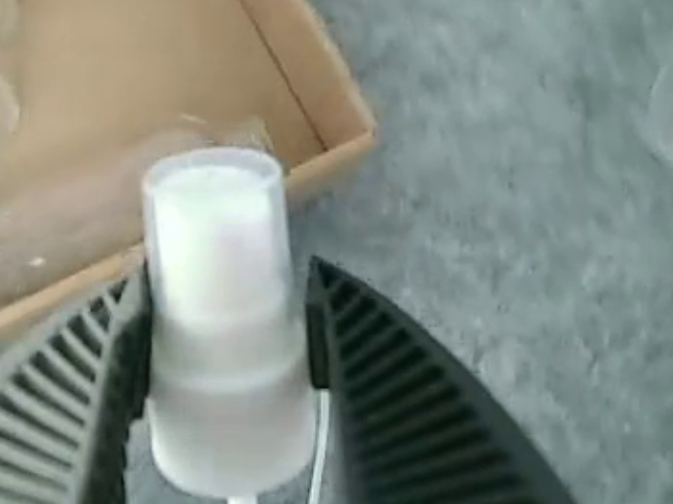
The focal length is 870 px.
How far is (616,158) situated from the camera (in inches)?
15.42

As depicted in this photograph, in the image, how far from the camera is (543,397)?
364 millimetres

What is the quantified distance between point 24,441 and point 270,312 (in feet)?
0.136

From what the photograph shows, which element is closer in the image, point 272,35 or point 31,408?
point 31,408

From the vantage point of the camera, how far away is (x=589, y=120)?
39.7cm

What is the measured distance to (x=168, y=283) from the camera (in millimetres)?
123

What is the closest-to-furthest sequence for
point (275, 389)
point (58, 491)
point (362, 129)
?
point (58, 491)
point (275, 389)
point (362, 129)

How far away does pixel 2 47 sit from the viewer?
351 millimetres

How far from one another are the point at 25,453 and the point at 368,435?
0.124ft

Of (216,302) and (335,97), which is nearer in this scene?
(216,302)

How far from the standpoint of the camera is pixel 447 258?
0.369 m

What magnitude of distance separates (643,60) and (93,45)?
25.3 centimetres

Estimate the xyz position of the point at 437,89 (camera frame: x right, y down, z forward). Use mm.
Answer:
(46, -74, 393)

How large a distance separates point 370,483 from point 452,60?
1.079 feet

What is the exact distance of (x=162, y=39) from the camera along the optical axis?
1.218 ft

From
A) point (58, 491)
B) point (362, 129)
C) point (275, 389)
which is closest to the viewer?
point (58, 491)

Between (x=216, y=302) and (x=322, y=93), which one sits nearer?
(x=216, y=302)

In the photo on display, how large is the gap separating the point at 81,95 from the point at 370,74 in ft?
0.422

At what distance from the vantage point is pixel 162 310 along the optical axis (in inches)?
4.92

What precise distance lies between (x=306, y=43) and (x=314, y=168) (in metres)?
0.056

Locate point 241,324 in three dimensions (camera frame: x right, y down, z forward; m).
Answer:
(-0.014, 0.010, 0.124)

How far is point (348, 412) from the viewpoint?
10.4 centimetres

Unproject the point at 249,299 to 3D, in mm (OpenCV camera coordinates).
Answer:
(-12, 7, 123)
